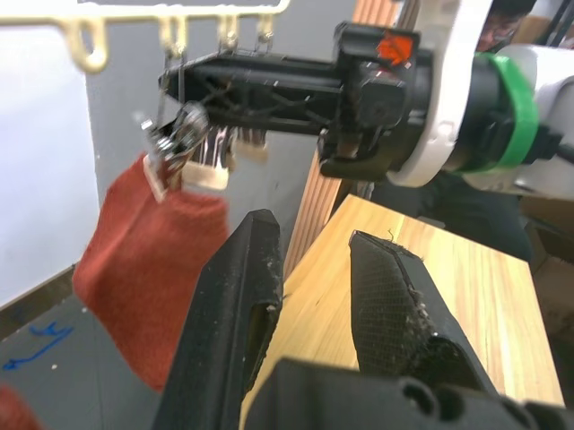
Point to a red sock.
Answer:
[149, 259]

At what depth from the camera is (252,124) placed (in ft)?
0.40

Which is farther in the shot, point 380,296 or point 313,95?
point 313,95

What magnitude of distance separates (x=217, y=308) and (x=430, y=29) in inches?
4.52

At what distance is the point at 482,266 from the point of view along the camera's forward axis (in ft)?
1.65

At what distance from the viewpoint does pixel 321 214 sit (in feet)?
1.65

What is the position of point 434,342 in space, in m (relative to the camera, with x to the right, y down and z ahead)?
(0.026, 0.023, 0.062)

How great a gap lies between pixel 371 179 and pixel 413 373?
0.08m

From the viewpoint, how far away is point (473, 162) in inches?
5.06

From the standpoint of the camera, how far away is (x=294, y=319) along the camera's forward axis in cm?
33.9

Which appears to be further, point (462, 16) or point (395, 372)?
point (462, 16)

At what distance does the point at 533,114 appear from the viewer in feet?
0.38

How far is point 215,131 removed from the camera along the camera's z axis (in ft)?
0.42

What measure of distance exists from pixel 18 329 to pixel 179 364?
3.471 feet

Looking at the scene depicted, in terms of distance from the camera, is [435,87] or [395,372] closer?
[395,372]

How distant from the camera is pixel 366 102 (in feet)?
0.35

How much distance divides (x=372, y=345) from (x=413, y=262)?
0.02 metres

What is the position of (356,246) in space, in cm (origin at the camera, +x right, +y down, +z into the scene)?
(2.0, 0.9, 10.1)
